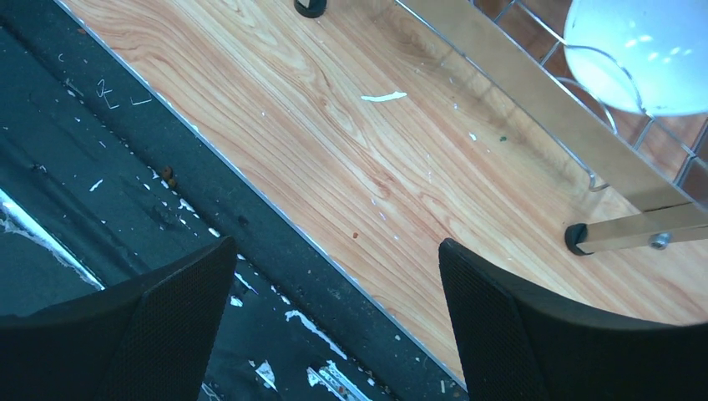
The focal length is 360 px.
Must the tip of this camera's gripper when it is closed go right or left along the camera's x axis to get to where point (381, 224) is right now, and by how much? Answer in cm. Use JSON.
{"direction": "right", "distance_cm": 2.6}

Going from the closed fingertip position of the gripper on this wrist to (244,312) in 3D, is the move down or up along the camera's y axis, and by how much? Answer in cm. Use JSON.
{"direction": "down", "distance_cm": 4.6}

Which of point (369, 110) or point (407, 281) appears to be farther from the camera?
point (369, 110)

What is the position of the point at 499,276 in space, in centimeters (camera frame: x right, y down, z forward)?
(4.1, 2.2, 9.9)

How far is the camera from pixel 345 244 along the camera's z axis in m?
0.227

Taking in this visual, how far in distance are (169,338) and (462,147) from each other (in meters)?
0.223

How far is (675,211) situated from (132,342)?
0.856ft

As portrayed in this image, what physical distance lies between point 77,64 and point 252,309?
7.81 inches

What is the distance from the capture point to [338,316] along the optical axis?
0.234 m

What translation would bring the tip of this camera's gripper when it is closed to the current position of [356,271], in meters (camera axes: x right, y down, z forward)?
(0.010, 0.026, 0.076)

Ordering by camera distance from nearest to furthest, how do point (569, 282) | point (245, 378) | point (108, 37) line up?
point (245, 378)
point (108, 37)
point (569, 282)

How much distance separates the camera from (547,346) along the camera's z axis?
0.067 meters

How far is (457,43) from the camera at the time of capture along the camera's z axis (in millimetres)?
216

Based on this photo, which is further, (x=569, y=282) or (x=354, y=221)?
(x=569, y=282)

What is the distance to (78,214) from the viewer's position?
19.9 cm

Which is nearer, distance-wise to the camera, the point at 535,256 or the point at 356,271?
the point at 356,271

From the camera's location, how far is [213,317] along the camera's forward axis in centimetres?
12.5

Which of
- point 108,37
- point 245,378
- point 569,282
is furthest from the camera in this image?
point 569,282

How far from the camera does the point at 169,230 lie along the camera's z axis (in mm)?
208

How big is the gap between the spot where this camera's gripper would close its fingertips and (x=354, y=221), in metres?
0.083

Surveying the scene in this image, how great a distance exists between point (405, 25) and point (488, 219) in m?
0.158

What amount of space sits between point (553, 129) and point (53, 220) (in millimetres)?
291

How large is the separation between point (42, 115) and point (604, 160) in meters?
0.329

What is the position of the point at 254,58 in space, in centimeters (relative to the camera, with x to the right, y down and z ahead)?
(-6.5, -9.4, 24.2)

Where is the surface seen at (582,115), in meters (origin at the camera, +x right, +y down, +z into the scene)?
(0.127, -0.045, 0.195)

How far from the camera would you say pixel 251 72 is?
0.240 metres

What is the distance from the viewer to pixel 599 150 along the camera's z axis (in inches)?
8.07
